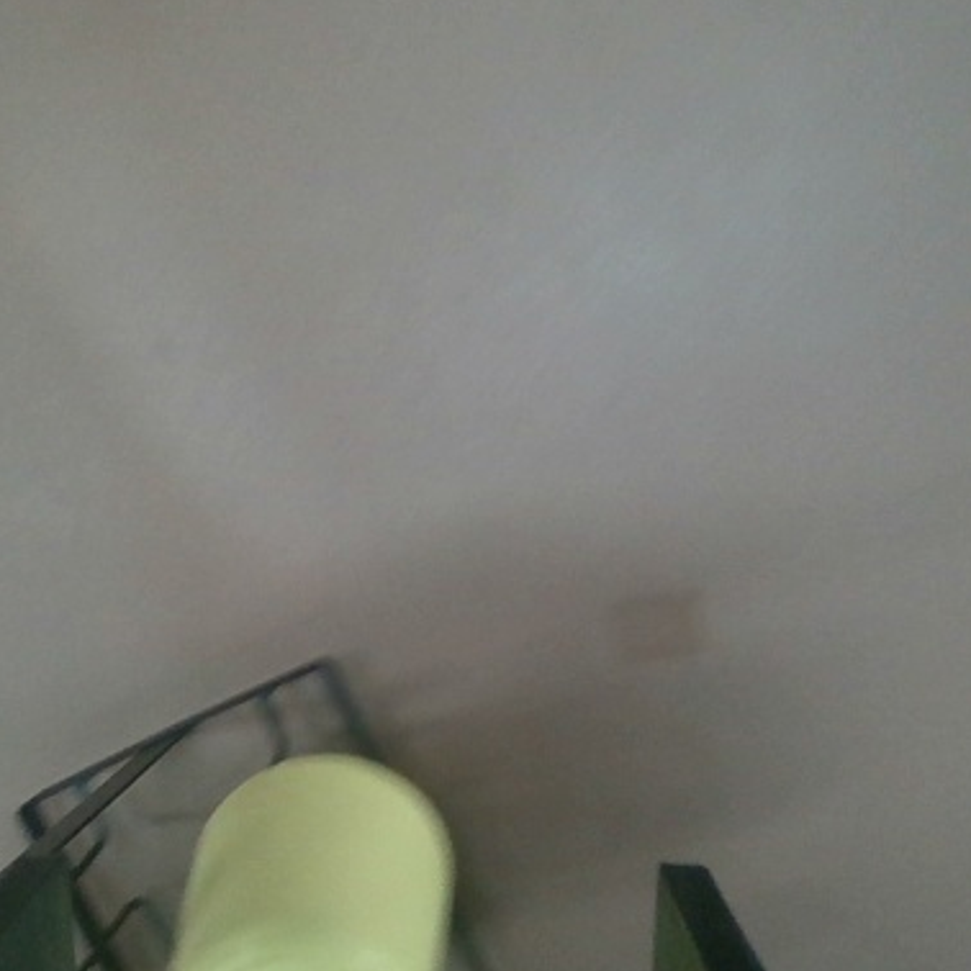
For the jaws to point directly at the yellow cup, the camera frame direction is down.
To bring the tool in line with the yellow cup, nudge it left.
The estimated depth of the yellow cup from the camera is 21 cm.
